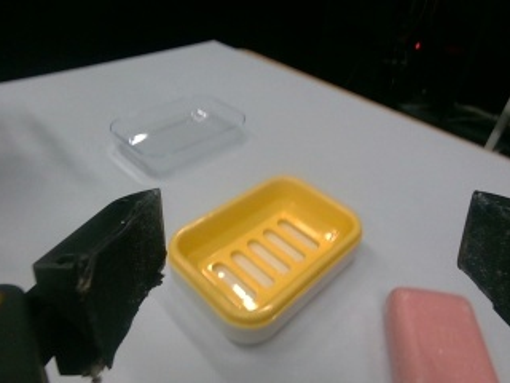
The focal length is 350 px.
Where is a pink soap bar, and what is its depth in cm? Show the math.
Location: (435, 340)
Endpoints: (388, 335), (480, 335)
Size in pixels = 480 − 388 = 92 px
Physical size ≈ 5.4 cm
Depth = focal length × physical size / size in pixels = 350 × 5.4 / 92 = 20.5 cm
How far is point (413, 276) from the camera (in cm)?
27.6
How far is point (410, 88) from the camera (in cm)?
177.4
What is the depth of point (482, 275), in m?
0.083
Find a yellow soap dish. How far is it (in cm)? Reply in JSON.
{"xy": [257, 256], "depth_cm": 26.8}
